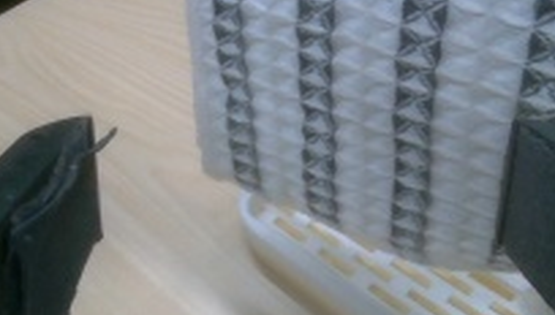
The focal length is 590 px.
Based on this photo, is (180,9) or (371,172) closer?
(371,172)

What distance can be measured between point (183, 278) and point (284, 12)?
0.585 feet

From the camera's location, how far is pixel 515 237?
0.341 feet

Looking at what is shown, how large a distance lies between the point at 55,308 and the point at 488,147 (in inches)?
5.40

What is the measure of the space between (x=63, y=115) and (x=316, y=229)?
8.58 inches

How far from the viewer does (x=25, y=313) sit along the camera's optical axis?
6.8cm

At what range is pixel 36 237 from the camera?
0.228ft

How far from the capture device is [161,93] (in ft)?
1.410

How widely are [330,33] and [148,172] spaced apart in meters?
0.220

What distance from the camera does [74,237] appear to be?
8.3 centimetres

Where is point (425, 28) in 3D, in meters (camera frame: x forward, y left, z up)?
(0.166, -0.041, 0.036)

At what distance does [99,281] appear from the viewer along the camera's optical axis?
12.79 inches

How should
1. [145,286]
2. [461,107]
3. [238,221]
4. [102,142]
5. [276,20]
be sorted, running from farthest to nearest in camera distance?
[102,142] → [238,221] → [145,286] → [276,20] → [461,107]

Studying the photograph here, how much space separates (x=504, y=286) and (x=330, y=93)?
0.474 ft

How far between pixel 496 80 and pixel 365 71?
0.137ft

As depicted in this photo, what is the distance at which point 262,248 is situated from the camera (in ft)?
1.023

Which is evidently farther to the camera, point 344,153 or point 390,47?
point 344,153

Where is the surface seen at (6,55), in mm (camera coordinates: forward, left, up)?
(488, 232, 87)

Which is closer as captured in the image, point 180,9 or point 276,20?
point 276,20

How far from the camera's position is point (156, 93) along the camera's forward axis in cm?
43.1

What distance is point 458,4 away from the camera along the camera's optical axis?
0.513 feet

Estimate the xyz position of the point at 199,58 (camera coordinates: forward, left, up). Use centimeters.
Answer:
(23.0, 3.1, 3.9)

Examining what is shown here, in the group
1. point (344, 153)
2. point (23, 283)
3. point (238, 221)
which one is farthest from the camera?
point (238, 221)
